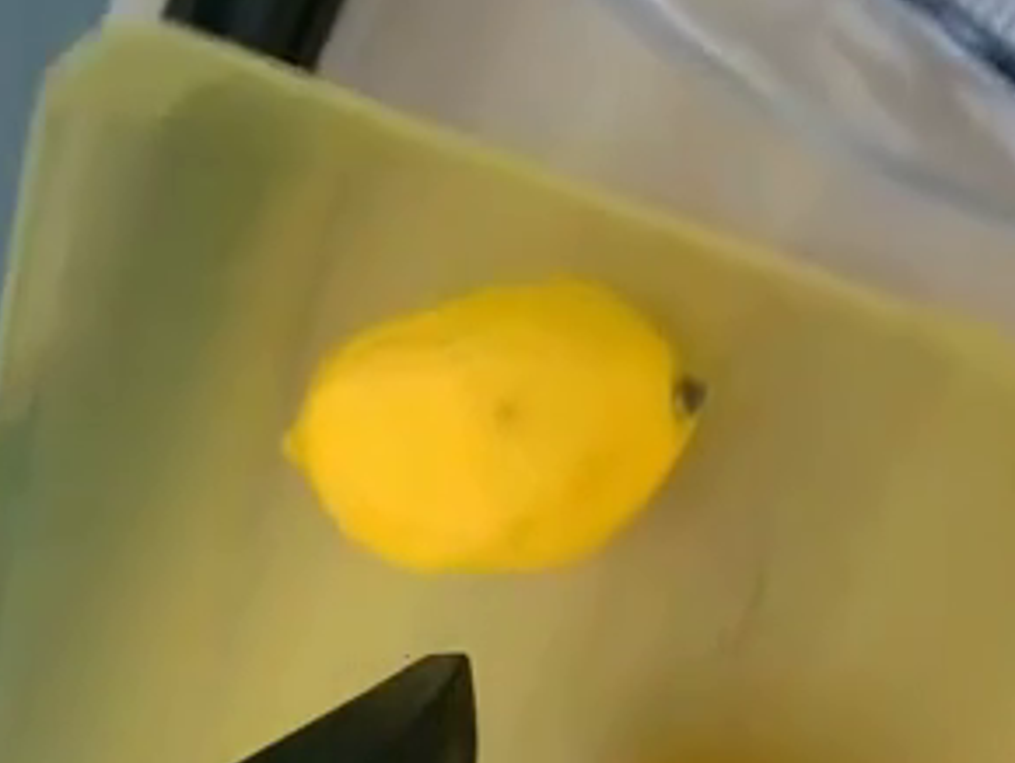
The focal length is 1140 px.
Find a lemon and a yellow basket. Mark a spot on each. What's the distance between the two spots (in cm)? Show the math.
Lemon: at (495, 421), depth ≈ 17.1 cm
Yellow basket: at (946, 516), depth ≈ 20.2 cm
Gap in the image plane ≈ 7.7 cm
Depth gap = 20.2 - 17.1 = 3.1 cm
Straight-line distance = √(gap in the image plane² + depth gap²) = √(7.7² + 3.1²) = 8.3 cm
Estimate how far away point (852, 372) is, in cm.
20.1
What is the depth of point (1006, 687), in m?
0.205
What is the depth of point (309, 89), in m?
0.155
